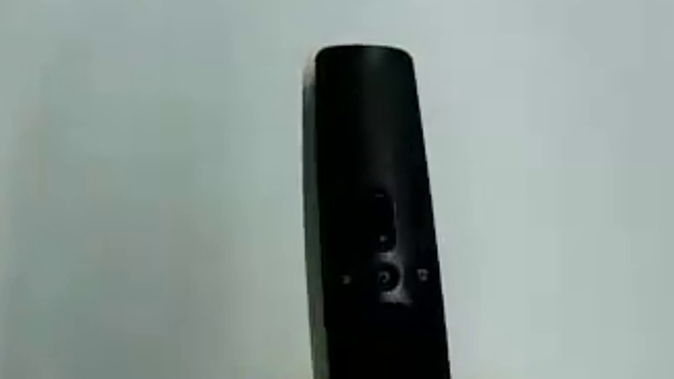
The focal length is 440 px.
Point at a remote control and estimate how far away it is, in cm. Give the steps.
Position in the image: (374, 257)
Opposite edges: (321, 273), (436, 260)
Size in pixels = sqrt((436 - 321)^2 + (273 - 260)^2) = 116 px
True size: about 3.6 cm
Distance from the camera = focal length * true size / size in pixels = 440 * 3.6 / 116 = 13.7 cm
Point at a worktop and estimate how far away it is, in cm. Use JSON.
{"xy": [627, 114], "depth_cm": 18.1}
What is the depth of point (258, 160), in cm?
15.3
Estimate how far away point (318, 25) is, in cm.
17.5
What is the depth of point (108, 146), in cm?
14.7
